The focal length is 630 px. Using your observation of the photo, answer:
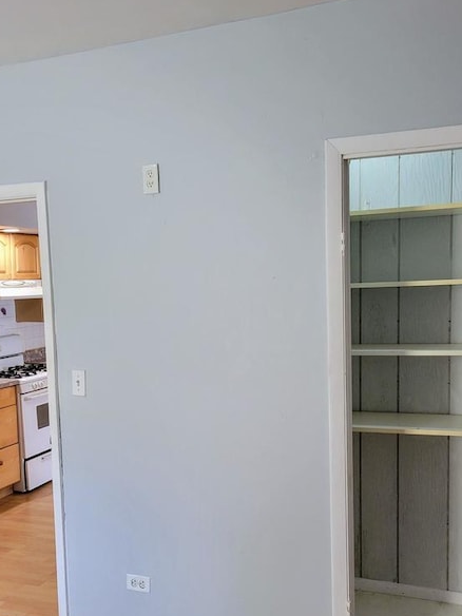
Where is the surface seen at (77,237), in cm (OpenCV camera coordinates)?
(-67, -30, 280)

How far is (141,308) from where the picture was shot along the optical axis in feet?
8.84

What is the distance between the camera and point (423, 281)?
2818mm

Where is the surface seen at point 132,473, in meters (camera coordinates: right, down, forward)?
(-0.43, 0.73, 2.73)

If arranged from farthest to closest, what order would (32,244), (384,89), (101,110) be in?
(32,244)
(101,110)
(384,89)

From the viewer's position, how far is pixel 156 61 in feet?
8.61

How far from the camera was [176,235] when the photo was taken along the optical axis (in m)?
2.62

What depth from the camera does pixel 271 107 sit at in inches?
96.0

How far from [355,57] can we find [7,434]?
3.84 meters

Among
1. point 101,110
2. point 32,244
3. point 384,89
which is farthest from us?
point 32,244

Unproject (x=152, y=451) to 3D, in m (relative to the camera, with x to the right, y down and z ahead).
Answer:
(-0.34, 0.63, 2.69)

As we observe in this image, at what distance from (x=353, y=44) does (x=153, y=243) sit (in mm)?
1076

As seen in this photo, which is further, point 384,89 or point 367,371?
point 367,371

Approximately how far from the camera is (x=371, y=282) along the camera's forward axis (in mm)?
3075

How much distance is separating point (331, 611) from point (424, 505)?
2.79ft

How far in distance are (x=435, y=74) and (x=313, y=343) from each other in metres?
1.03

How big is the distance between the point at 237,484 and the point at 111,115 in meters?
1.63

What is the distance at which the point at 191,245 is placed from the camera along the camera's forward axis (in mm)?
2595

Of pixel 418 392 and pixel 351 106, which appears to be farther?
pixel 418 392

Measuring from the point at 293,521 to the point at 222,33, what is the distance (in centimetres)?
194

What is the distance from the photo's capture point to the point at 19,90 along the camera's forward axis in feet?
9.47

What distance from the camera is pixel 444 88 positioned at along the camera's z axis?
7.21ft
